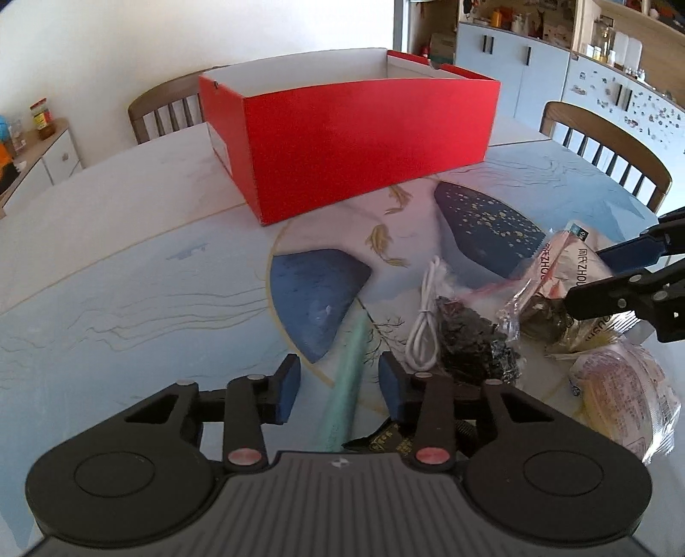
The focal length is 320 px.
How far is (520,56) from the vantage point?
1.48 m

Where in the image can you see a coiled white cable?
[422,326]

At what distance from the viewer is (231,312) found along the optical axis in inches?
7.73

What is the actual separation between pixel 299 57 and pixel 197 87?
28.93 inches

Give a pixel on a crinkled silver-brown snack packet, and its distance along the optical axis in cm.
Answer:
[552,266], 17.2 cm

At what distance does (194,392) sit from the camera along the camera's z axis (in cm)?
8.8

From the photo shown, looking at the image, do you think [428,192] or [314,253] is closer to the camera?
[314,253]

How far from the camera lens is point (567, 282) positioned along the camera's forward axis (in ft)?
0.51

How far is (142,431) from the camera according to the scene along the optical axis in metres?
0.06

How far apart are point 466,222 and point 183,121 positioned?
102.0 cm

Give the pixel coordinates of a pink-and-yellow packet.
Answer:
(621, 386)

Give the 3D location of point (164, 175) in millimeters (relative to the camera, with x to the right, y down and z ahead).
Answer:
(-213, -133, 335)

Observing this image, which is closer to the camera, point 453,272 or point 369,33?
point 453,272

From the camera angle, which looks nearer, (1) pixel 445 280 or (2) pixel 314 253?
(1) pixel 445 280

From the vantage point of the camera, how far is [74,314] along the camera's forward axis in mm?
193

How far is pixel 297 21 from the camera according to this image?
85.2 centimetres

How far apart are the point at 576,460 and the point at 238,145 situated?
26.8 cm

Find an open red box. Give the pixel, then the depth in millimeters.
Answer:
[364, 142], 243 millimeters

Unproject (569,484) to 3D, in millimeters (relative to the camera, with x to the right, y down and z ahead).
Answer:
(45, 39, 41)

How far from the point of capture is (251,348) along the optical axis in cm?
17.9

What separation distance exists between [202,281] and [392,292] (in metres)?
0.13
